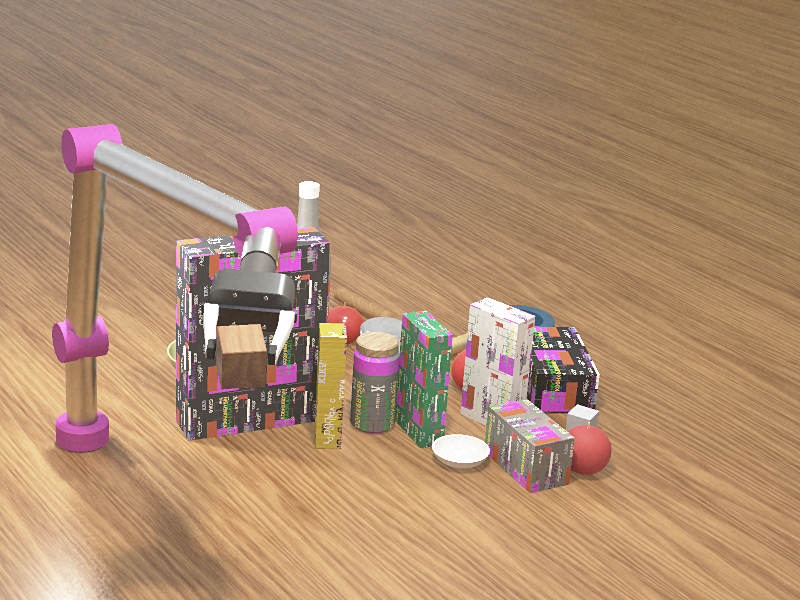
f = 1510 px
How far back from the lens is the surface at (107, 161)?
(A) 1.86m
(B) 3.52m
(A)
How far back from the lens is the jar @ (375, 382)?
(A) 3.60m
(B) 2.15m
(B)
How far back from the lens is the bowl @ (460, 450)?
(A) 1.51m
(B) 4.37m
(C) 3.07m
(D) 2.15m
(D)
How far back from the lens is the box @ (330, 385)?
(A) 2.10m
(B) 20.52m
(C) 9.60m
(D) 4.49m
(A)
